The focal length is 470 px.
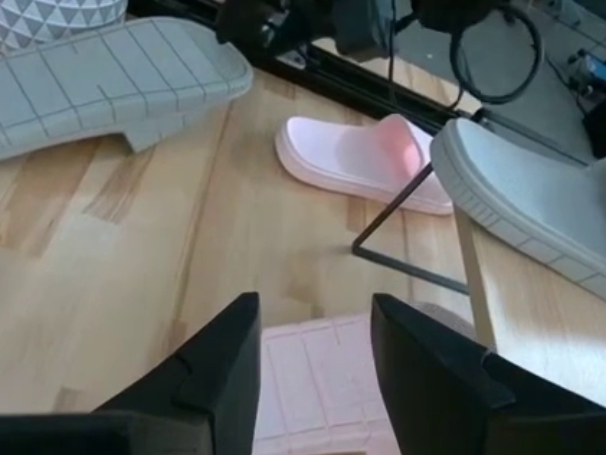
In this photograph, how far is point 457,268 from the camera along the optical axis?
0.510 meters

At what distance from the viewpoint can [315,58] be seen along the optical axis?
1.962 feet

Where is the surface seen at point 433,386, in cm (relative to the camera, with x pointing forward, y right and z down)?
(7.7, 2.1, 2.6)

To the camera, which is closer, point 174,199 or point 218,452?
point 218,452

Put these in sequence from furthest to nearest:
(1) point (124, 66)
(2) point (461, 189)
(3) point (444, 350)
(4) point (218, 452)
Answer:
(1) point (124, 66), (2) point (461, 189), (3) point (444, 350), (4) point (218, 452)

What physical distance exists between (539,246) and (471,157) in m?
0.070

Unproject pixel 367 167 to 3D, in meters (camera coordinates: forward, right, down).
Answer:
(0.499, 0.068, -0.063)

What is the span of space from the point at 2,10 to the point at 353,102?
1.263 ft

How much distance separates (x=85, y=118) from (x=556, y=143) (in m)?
3.175

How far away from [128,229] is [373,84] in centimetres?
40.1

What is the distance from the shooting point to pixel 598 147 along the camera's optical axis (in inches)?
125.05

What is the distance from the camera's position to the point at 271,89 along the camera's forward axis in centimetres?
55.3

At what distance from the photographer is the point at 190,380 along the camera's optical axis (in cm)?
6.4

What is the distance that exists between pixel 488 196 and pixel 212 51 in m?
0.275

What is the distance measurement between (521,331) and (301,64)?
1.380ft

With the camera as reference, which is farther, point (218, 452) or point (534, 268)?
point (534, 268)

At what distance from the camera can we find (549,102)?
3305 mm

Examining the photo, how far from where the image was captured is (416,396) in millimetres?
83

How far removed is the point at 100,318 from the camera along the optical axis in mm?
313

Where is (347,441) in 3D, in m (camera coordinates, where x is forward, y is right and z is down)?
(0.282, 0.027, 0.129)

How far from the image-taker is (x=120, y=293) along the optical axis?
329 millimetres

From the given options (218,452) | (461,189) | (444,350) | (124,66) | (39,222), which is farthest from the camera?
(124,66)
